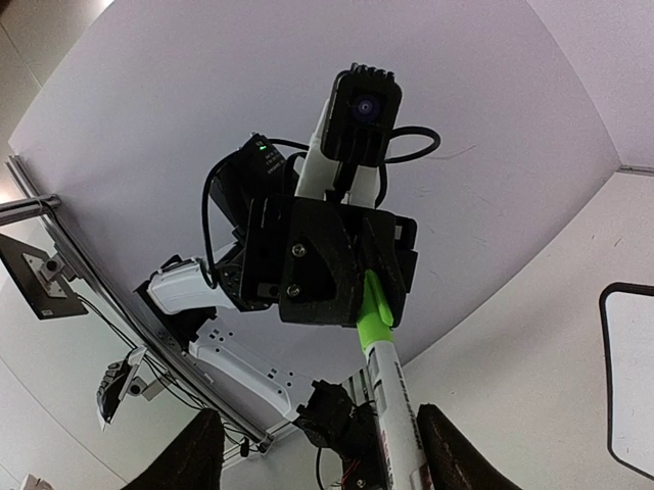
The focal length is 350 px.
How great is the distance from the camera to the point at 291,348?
0.69 metres

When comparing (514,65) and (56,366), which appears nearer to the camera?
(514,65)

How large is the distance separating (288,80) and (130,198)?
37.5 centimetres

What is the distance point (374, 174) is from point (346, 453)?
475 mm

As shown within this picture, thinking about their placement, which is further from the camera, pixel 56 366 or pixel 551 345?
pixel 56 366

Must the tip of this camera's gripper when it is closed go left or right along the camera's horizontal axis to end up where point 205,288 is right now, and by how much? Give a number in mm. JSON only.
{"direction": "left", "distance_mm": 126}

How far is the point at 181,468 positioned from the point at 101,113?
71.8 cm

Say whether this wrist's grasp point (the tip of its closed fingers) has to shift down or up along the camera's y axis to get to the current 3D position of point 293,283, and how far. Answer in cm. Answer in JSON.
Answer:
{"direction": "up", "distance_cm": 3.2}

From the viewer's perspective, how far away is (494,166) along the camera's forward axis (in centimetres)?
60.3

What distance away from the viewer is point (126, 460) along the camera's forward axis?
113.9 centimetres

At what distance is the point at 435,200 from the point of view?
619mm

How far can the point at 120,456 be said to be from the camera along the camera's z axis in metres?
1.14

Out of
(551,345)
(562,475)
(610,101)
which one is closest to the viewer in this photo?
(562,475)

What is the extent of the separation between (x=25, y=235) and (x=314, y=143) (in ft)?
2.71

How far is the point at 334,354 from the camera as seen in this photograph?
27.50 inches

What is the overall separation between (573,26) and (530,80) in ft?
0.50

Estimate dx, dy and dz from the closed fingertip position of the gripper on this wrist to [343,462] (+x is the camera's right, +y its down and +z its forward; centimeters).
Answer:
(3.8, 30.8, 41.1)

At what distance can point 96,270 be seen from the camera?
0.64m

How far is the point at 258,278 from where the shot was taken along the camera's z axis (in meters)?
0.21

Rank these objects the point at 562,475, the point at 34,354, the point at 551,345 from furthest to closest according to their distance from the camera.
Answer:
the point at 34,354 > the point at 551,345 > the point at 562,475

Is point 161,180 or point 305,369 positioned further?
point 305,369

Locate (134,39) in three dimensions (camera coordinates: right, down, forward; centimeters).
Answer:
(-36.0, -40.1, 53.8)

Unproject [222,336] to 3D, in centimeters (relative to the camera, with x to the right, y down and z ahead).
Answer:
(-14.8, 13.8, 50.9)

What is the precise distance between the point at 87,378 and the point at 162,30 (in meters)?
1.15

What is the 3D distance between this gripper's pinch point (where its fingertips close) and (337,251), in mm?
68

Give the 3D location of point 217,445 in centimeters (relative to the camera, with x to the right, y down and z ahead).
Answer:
(-3.1, 6.0, 9.1)

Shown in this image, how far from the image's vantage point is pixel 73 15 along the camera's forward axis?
91.2cm
